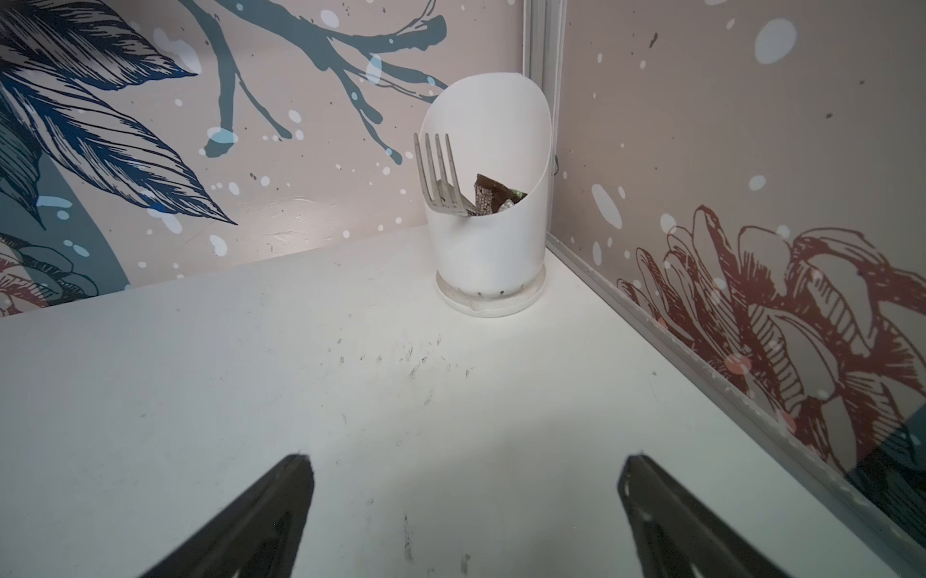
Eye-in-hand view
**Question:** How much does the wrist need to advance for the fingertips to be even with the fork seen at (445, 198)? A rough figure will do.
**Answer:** 21 centimeters

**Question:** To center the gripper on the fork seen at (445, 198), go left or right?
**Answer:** left

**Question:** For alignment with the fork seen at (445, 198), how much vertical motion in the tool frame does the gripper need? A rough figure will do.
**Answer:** 3 centimeters up

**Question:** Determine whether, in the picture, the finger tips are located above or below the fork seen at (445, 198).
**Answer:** below

